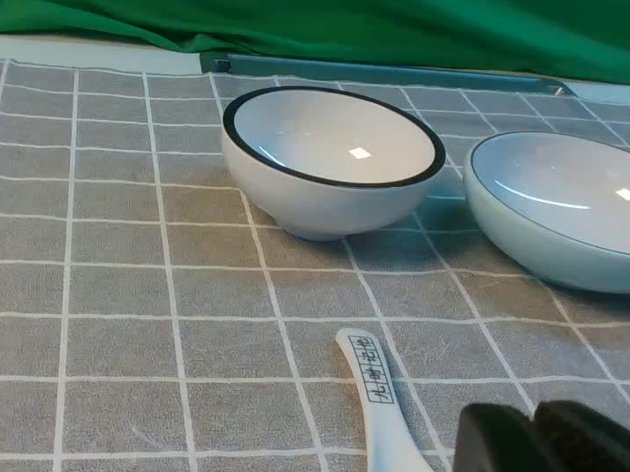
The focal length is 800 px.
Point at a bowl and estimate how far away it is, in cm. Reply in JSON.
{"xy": [334, 156], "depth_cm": 44.7}
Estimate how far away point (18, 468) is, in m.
0.28
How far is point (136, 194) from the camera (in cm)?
43.8
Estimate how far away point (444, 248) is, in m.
0.43
